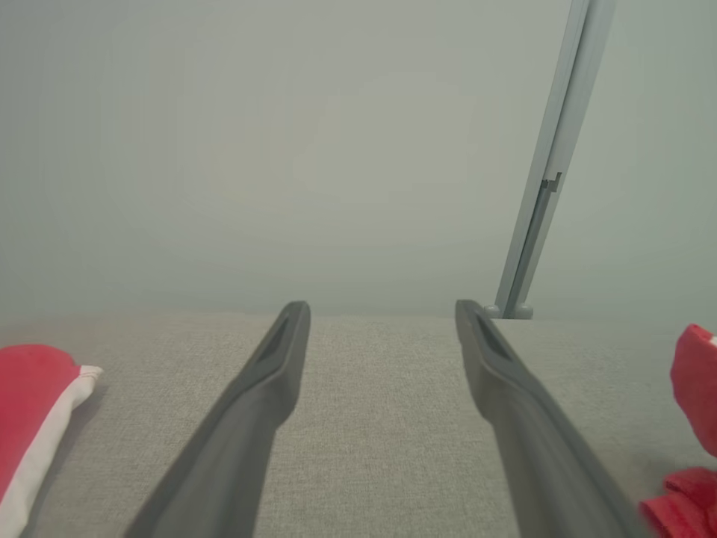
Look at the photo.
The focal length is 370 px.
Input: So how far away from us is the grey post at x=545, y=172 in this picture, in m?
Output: 0.619 m
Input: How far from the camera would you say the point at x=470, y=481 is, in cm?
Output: 20.1 cm
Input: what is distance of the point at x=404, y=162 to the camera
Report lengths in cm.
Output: 58.6 cm
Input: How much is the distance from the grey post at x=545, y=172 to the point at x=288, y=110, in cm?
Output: 43.8 cm
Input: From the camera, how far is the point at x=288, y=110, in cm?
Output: 54.8 cm
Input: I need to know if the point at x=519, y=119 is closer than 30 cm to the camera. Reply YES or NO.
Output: NO
